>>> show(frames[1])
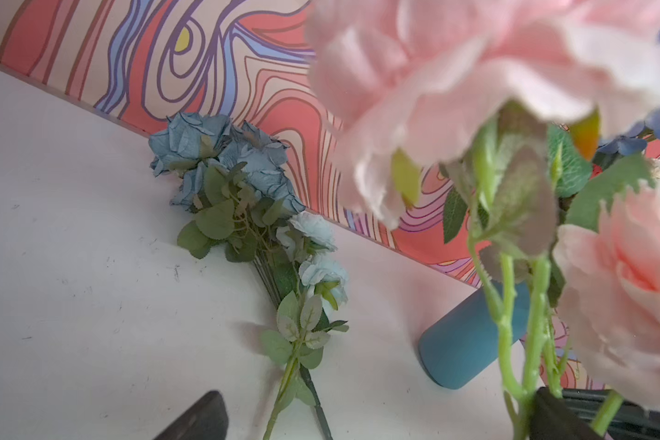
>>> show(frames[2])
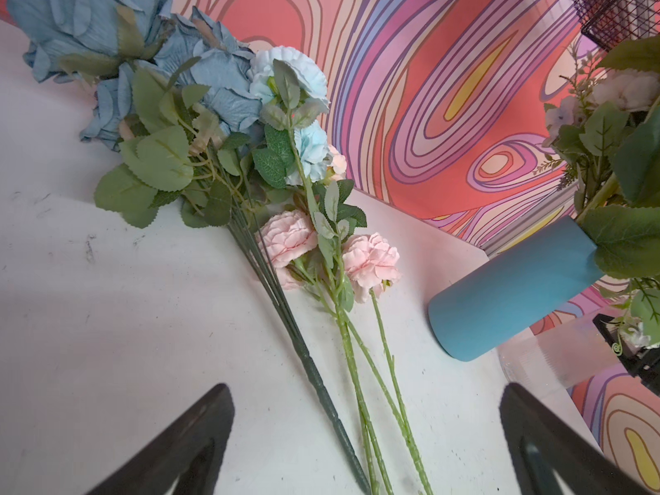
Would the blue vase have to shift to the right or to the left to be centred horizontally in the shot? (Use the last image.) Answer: left
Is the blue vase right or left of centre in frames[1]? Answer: right
